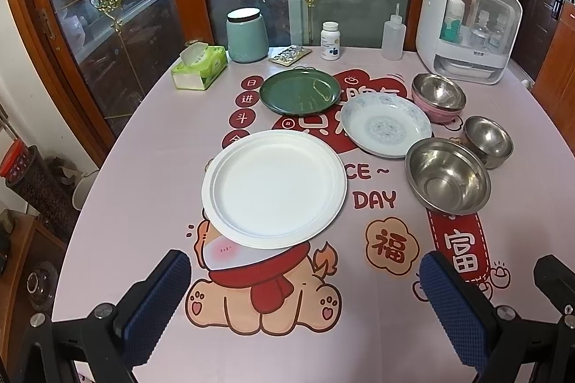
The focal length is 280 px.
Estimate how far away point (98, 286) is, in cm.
32.9
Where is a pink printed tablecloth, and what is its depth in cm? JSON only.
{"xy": [259, 364], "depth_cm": 27.7}
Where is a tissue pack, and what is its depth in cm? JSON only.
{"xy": [198, 67], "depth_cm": 60.1}
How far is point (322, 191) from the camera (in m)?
0.43
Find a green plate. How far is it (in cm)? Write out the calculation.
Location: (299, 92)
Edge pixels: (259, 91), (340, 91)
Size in pixels = 340 - 259 = 81 px
Real size ≈ 17.7 cm
Distance from the camera = focal length × real size / size in pixels = 280 × 17.7 / 81 = 61.2 cm
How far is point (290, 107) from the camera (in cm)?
56.1
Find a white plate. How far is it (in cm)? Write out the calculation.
Location: (274, 189)
Edge pixels: (201, 189), (347, 189)
Size in pixels = 347 - 201 = 146 px
Real size ≈ 23.2 cm
Distance from the camera = focal length × real size / size in pixels = 280 × 23.2 / 146 = 44.5 cm
